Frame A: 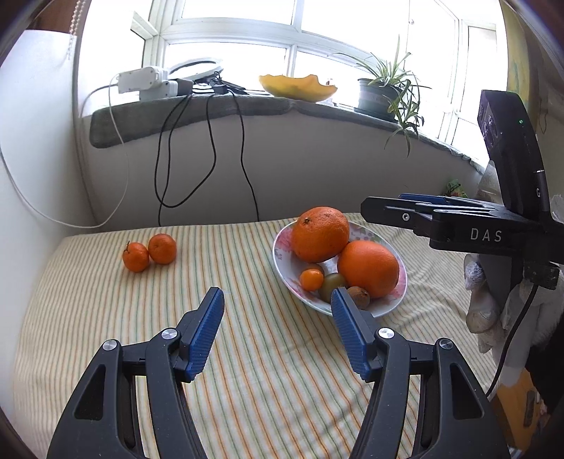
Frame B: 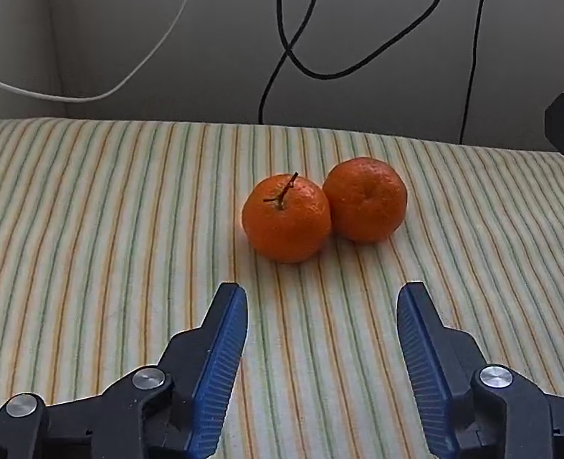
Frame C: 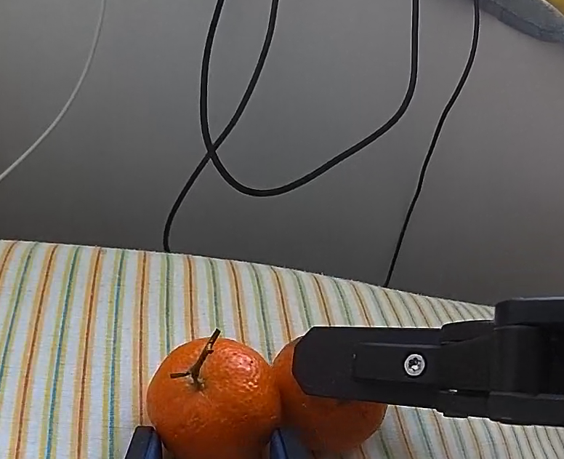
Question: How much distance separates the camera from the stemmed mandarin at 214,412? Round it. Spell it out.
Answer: ten centimetres

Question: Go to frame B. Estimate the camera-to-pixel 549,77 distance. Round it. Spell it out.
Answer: thirty-nine centimetres

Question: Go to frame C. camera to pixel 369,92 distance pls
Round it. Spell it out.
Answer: thirty centimetres

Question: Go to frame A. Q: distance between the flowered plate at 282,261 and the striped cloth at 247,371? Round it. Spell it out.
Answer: thirteen centimetres

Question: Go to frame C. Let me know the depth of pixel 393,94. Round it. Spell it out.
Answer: thirty-one centimetres

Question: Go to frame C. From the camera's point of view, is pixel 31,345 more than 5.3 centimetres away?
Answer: yes

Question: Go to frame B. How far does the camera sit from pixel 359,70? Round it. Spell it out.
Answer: thirty-seven centimetres

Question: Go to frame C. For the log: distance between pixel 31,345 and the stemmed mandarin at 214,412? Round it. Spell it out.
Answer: seven centimetres

